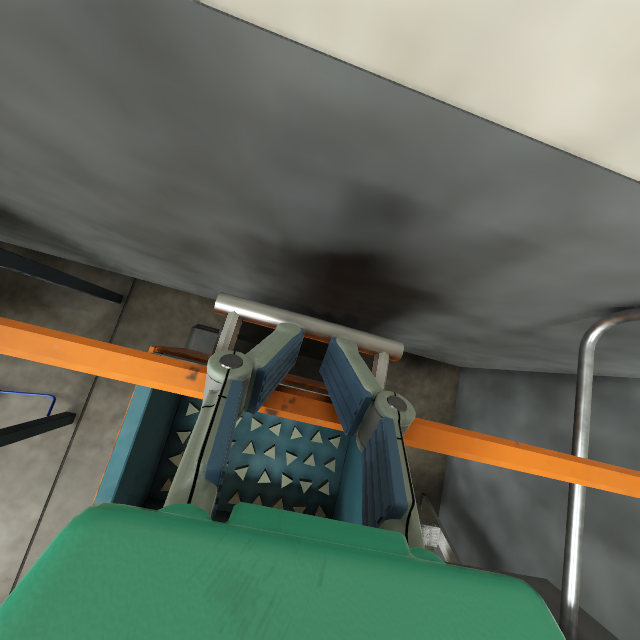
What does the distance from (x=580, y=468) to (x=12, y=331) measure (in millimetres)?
278

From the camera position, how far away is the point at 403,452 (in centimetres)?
7.7

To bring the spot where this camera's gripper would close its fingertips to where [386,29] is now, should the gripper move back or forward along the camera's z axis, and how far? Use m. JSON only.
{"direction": "forward", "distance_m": 0.022}

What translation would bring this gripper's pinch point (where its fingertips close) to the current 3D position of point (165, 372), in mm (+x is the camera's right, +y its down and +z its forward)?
(-63, 3, -14)

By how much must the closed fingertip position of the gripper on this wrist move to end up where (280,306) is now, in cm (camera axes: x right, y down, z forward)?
(-15.6, -7.4, 91.3)

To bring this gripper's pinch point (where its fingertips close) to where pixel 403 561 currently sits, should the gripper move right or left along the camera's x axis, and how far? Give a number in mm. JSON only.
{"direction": "right", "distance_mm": 17}

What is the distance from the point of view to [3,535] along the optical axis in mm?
1039

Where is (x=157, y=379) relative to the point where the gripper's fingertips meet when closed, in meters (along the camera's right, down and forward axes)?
(-0.066, 0.006, -0.015)

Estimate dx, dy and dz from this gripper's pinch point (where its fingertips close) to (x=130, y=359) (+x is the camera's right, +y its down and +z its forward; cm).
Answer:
(-7.8, -0.3, -1.5)

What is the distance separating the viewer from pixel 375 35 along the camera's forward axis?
5.95 inches

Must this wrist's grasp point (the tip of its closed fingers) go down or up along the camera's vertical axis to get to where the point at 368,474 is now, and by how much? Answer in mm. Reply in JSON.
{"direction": "down", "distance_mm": 30}

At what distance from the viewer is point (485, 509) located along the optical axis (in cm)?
108.9

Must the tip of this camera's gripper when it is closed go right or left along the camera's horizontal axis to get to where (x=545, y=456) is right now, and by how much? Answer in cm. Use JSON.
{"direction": "right", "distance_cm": 12.3}

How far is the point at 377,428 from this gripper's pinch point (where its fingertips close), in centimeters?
4.7

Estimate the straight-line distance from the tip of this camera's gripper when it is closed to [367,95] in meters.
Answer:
0.192

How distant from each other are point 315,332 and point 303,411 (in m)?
0.057

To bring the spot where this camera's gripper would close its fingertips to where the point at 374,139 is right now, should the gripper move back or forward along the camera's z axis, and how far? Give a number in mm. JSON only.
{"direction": "forward", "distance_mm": 89}

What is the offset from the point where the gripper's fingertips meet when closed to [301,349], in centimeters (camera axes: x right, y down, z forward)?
(-9.2, 13.4, 120.6)

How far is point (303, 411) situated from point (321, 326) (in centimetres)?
6.0

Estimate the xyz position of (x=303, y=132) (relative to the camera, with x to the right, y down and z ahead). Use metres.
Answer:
(-0.014, -0.164, 0.225)
